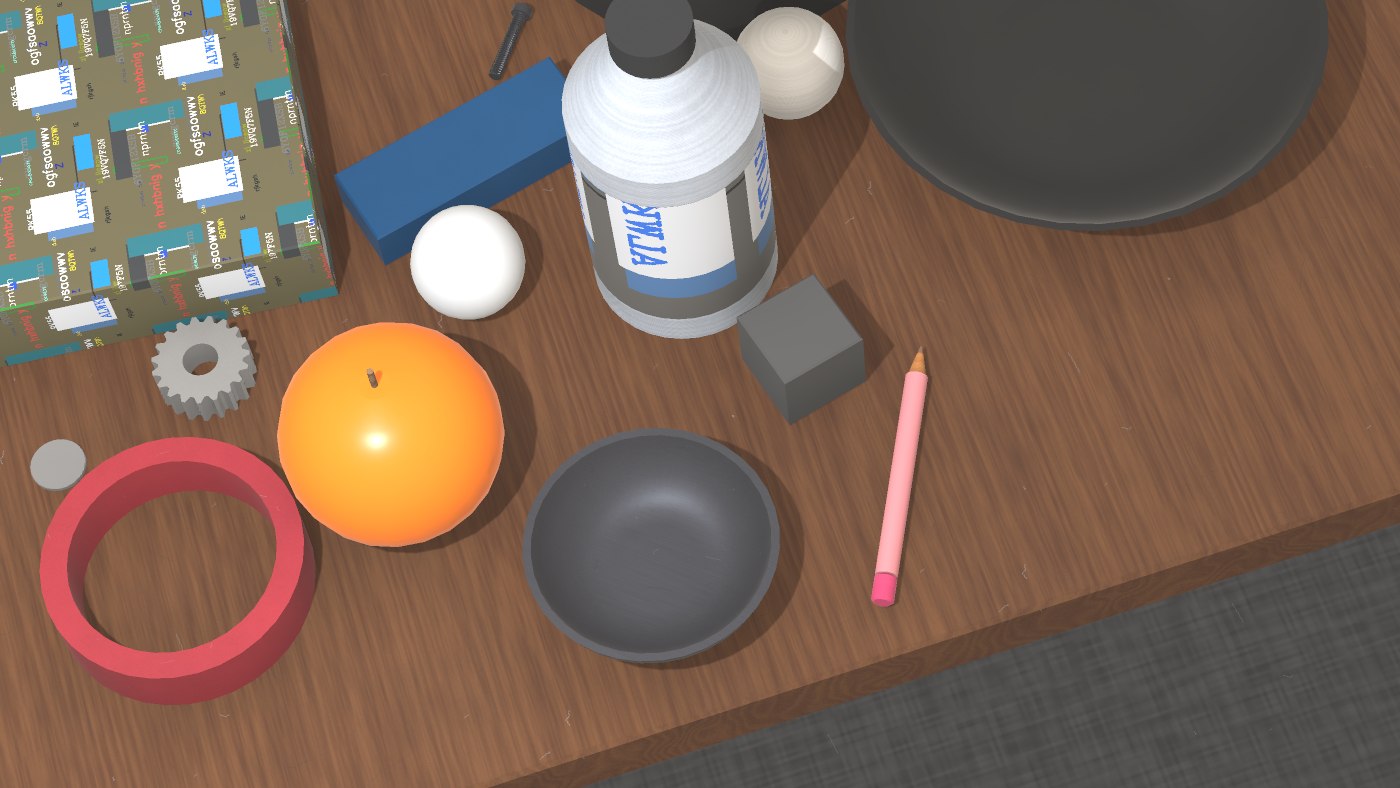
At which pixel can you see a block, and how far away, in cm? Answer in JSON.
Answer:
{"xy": [460, 160], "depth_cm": 129.2}

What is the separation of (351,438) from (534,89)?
189 millimetres

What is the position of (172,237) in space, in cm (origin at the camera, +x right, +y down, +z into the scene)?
(-19.6, -5.8, 126.2)

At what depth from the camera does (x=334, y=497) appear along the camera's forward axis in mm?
1190

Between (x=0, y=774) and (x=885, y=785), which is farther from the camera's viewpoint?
(x=885, y=785)

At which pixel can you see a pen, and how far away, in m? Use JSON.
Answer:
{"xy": [900, 483], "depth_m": 1.227}

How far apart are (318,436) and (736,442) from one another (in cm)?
15.9

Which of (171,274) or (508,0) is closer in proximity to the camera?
(171,274)

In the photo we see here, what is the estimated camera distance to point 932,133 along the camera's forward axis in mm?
1290

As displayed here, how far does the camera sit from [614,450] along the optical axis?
1.227 m

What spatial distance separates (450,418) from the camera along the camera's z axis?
1188 mm

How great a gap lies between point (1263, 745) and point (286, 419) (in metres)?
1.121

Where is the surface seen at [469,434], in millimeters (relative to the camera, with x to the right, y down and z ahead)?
(-81, 14, 1193)

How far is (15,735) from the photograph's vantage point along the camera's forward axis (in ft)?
3.989

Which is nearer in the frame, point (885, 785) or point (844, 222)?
point (844, 222)

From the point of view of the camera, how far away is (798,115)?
1295 millimetres

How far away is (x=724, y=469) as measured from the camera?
1223 mm

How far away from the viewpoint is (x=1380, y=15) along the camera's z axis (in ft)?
4.318

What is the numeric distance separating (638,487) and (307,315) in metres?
0.151
